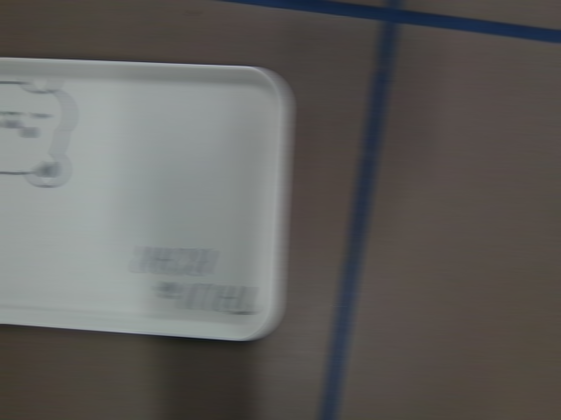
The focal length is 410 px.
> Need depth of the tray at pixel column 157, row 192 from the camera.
13.4 inches
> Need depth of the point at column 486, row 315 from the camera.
13.3 inches
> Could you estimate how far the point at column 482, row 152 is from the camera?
12.9 inches
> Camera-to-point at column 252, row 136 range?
13.1 inches
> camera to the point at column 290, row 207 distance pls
13.3 inches
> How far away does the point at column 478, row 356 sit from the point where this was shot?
13.4 inches
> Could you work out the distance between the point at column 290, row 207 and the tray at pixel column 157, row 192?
4.4 inches
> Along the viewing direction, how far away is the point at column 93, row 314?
13.7 inches
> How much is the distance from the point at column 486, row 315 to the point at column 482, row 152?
5.3 inches
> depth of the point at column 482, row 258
13.2 inches
